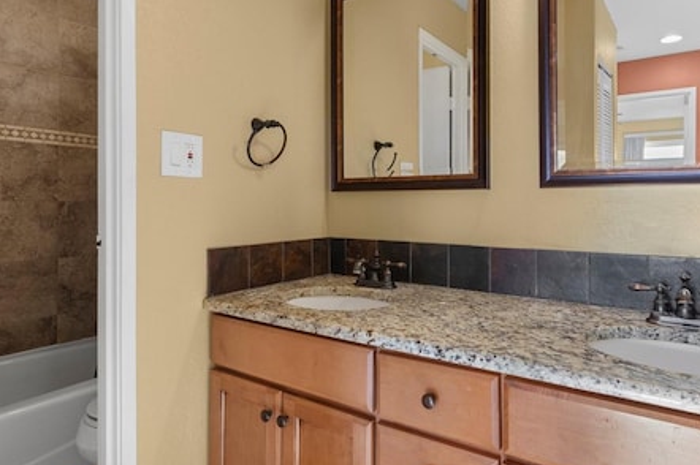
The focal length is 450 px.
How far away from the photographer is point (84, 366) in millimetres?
2846

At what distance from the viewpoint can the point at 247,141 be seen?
5.40 ft

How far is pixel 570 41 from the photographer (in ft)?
4.33

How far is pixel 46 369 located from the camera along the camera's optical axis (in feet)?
8.82

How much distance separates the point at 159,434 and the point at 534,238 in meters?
1.30

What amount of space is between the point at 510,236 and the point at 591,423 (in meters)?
0.78

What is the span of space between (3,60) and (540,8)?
2653 mm

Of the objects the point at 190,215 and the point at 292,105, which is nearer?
the point at 190,215

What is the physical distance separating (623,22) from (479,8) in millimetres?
482

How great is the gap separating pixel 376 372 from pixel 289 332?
296 millimetres

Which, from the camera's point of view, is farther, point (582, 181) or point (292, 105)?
point (292, 105)

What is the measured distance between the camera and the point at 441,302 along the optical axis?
54.7 inches

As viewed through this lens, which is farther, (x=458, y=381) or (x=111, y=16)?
(x=111, y=16)

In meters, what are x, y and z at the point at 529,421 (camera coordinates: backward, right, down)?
(-0.86, 0.35, 0.37)

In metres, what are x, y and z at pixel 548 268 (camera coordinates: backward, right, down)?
(-1.38, 0.64, 0.11)

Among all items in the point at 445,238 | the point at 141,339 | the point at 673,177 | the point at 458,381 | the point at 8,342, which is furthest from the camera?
the point at 8,342

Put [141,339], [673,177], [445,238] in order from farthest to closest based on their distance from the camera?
[445,238], [141,339], [673,177]

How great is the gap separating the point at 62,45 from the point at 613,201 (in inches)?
117

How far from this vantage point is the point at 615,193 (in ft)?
4.16

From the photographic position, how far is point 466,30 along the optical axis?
1.54 metres

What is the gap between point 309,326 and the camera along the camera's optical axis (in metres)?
1.21

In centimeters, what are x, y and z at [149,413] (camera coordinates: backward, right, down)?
(-142, -57, 52)

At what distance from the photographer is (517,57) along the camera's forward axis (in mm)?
1429
